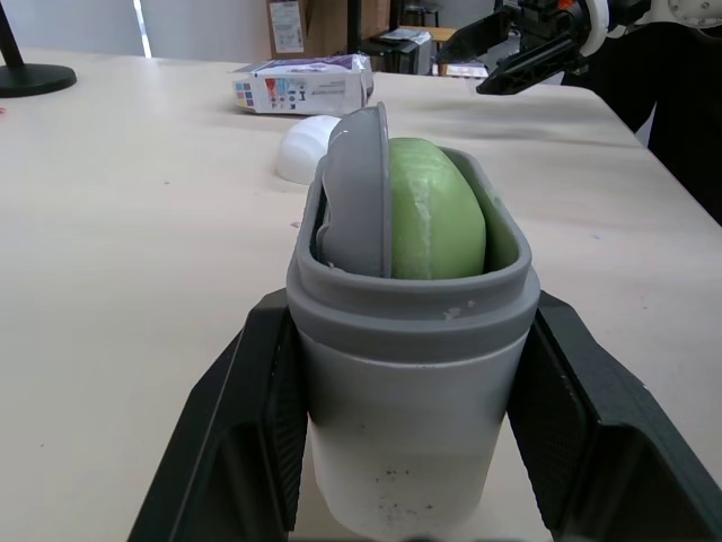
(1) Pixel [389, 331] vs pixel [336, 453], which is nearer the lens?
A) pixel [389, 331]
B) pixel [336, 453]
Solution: A
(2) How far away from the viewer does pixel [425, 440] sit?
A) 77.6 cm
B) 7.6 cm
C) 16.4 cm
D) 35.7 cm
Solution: B
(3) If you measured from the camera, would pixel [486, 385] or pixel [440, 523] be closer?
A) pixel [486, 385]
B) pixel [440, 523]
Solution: A
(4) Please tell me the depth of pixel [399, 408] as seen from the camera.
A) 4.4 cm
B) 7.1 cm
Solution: B
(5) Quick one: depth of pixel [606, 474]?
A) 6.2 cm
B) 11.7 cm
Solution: A
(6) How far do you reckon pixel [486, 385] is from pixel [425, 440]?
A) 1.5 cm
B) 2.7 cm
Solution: A
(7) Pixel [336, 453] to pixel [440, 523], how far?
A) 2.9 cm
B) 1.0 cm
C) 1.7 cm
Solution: A
